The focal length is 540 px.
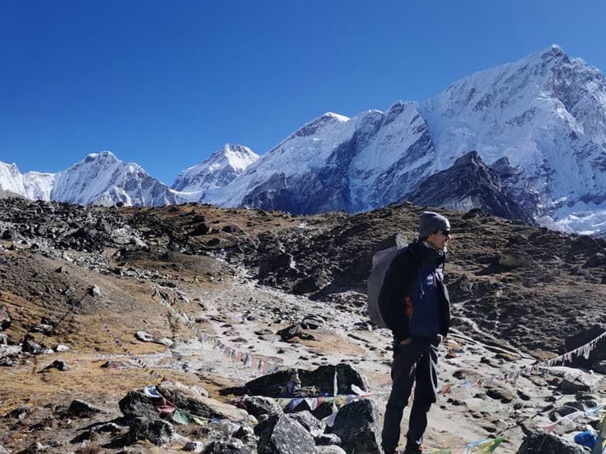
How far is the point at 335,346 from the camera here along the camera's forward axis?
17.4m

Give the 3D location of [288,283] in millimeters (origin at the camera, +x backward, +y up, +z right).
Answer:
(-30938, -3184, -929)

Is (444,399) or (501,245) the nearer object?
(444,399)

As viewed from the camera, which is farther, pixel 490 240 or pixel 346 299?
pixel 490 240

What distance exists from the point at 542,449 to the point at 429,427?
121 inches

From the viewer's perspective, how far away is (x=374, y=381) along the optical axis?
42.8ft

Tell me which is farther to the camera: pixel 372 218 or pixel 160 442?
pixel 372 218

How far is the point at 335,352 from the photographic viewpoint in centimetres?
1636

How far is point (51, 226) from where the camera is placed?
35609 mm

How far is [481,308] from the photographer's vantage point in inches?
992

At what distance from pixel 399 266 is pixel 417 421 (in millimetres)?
1601

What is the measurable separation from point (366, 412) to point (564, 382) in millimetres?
8835

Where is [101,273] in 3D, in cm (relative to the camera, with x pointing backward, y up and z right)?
(-2262, -205, -884)

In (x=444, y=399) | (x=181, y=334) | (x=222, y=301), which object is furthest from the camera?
(x=222, y=301)

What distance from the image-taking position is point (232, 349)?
13762 millimetres

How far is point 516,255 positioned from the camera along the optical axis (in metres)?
31.9

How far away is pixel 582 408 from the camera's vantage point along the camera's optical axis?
1177 cm

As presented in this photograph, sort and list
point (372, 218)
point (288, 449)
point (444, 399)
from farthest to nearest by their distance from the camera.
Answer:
point (372, 218), point (444, 399), point (288, 449)

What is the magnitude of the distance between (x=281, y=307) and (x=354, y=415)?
1809cm

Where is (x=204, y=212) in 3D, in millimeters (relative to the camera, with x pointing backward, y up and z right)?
(-57057, 1566, -10592)

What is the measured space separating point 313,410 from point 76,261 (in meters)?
20.5

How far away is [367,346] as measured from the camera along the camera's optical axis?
18072mm

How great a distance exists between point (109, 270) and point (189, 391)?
18.5 meters
